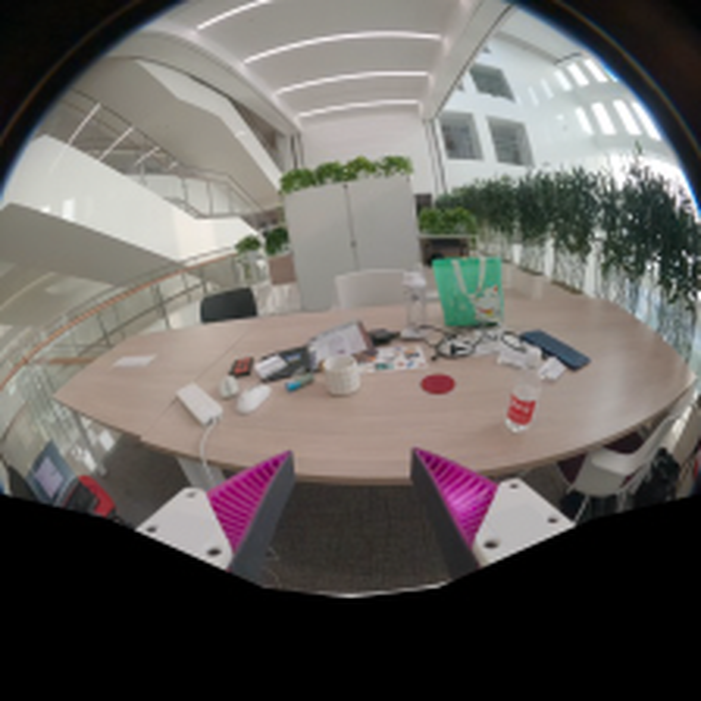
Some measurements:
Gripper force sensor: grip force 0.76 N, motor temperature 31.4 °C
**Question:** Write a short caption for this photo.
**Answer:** Cluttered wooden table in a bright atrium

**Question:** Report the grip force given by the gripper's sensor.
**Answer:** The grip force is 0.76 N.

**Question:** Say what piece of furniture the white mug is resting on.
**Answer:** A wooden table

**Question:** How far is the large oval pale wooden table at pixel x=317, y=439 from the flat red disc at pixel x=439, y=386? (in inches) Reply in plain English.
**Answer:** The large oval pale wooden table at pixel x=317, y=439 and the flat red disc at pixel x=439, y=386 sit about 12.9 inches from each other.

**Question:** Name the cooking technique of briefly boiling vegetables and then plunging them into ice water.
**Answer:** Blanching

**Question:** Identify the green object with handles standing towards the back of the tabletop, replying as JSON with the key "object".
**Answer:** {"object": "bag"}

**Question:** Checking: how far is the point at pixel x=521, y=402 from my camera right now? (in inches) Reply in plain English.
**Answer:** In camera coordinates, the point at pixel x=521, y=402 has a depth of 17.2 inches.

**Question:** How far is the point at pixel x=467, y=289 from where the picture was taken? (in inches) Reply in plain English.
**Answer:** The distance from the camera to the point at pixel x=467, y=289 is 35.3 inches.

